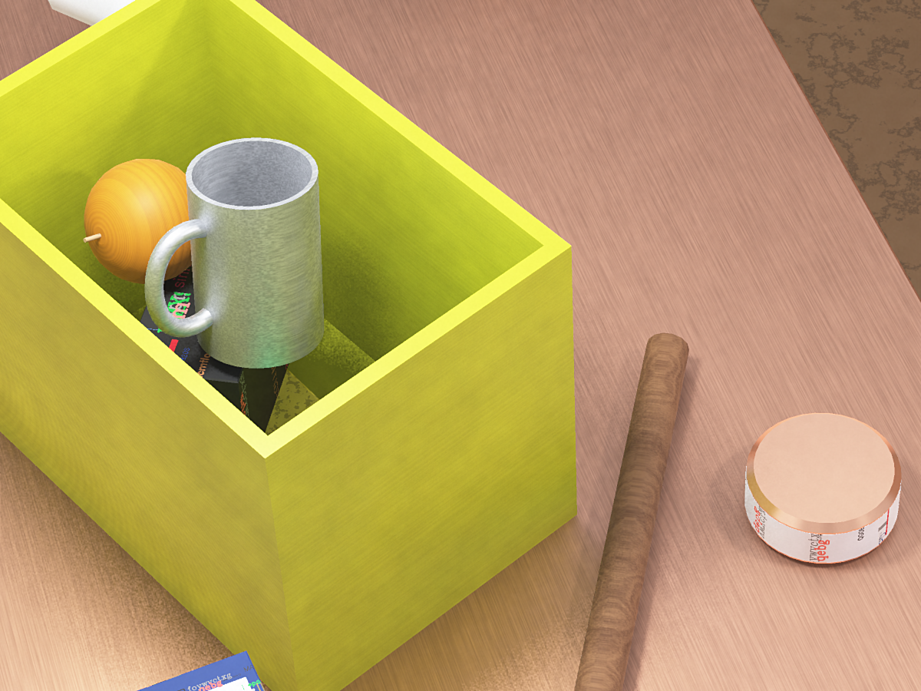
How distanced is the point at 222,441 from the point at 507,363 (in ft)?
0.53

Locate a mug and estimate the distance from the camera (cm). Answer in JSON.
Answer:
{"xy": [248, 255], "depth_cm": 159.7}

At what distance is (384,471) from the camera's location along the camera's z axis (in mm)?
1553

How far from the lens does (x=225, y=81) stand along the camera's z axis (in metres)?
1.75

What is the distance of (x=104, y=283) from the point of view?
5.891 ft

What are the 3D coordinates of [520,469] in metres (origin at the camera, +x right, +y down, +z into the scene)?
(0.032, 0.066, 1.648)

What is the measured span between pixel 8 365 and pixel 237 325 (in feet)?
0.50

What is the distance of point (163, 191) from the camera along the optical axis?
5.460ft

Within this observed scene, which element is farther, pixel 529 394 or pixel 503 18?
pixel 503 18

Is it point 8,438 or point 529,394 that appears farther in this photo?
point 8,438

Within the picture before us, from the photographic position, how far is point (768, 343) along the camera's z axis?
179.7 cm

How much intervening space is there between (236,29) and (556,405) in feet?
0.91

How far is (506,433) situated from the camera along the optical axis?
1.62 meters

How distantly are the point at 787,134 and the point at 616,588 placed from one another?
1.258ft

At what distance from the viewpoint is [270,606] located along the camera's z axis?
158.0 cm

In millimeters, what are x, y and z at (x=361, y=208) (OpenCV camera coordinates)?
(-54, -76, 1699)

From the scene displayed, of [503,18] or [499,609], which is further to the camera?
[503,18]

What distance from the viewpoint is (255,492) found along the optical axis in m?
1.51
